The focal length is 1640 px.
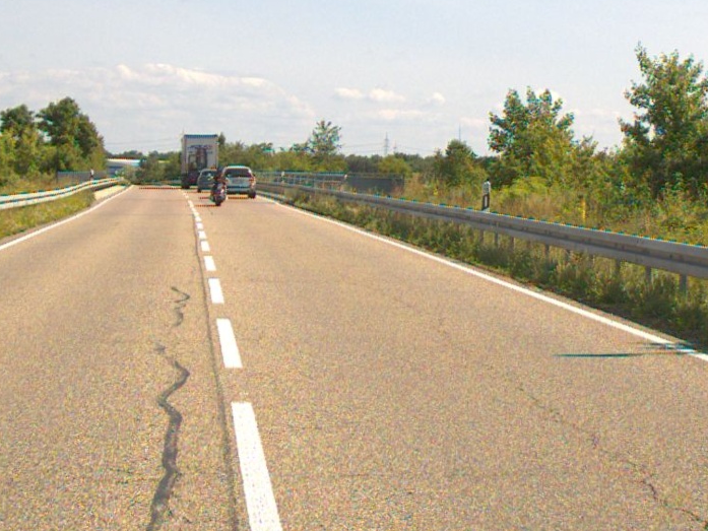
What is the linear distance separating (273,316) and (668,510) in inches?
387

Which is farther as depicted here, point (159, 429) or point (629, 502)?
point (159, 429)

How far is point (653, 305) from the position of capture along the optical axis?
54.4 feet

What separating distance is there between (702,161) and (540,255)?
1600cm

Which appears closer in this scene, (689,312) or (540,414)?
(540,414)

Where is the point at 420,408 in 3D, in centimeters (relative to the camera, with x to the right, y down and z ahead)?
(42, 87, 1060)

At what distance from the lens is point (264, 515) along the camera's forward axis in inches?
288

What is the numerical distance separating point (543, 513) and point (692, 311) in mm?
8563

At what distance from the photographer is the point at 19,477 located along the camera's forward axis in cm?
811

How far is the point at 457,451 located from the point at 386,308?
913 centimetres

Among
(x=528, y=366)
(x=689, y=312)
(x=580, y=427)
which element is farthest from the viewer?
(x=689, y=312)

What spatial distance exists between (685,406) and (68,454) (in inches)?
164

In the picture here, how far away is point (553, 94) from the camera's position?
2355 inches

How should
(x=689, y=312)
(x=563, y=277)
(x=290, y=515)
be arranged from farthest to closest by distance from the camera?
(x=563, y=277), (x=689, y=312), (x=290, y=515)

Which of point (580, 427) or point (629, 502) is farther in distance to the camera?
point (580, 427)

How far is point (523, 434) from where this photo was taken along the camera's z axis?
9617mm

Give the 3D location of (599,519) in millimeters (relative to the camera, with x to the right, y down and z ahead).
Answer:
(1080, 1060, 7266)

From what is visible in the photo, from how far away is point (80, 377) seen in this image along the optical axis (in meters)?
12.0

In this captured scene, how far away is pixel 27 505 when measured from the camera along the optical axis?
7.51 meters

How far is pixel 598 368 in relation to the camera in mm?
12785

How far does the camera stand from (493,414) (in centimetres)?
1029

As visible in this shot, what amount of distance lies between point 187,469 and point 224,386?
3050 millimetres

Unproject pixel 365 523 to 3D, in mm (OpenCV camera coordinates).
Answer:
(51, 1070, 7219)
